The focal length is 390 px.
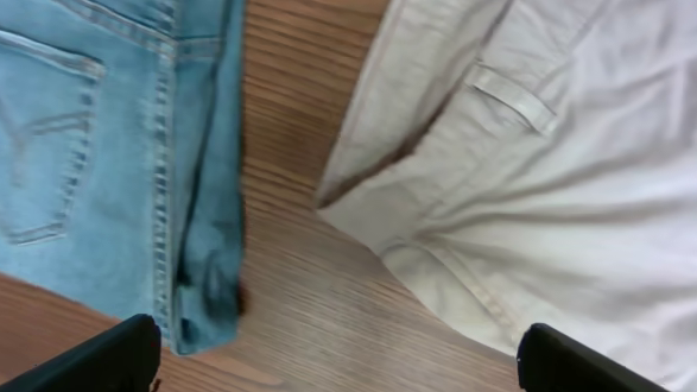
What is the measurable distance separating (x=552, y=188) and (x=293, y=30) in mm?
186

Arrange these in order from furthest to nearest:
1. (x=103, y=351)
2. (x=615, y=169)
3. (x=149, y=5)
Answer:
(x=615, y=169)
(x=149, y=5)
(x=103, y=351)

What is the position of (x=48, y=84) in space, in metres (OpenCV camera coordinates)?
(-0.186, -0.069, 0.234)

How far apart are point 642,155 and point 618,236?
5.0 cm

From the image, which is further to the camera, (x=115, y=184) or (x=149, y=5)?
(x=115, y=184)

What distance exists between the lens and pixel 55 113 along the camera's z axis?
23.7cm

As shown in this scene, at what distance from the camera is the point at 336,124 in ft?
0.813

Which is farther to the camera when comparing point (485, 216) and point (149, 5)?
point (485, 216)

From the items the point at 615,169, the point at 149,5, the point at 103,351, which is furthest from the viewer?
the point at 615,169

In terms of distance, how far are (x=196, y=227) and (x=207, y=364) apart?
125mm

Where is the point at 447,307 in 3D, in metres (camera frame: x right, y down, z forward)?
(0.067, 0.075, 0.262)

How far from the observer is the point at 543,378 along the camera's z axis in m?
0.085

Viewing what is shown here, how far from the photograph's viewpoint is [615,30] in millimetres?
211

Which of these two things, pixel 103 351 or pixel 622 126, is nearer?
pixel 103 351

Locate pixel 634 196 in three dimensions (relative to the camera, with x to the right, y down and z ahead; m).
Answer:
(0.168, 0.000, 0.227)

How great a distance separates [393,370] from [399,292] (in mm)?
62

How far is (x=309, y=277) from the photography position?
0.275m

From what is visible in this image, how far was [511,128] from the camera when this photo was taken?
9.09 inches

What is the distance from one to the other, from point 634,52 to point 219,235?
0.272 m

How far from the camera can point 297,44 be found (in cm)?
24.1

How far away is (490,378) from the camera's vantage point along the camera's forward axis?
0.268 m

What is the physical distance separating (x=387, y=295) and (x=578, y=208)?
13.2 centimetres

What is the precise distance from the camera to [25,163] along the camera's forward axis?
252mm
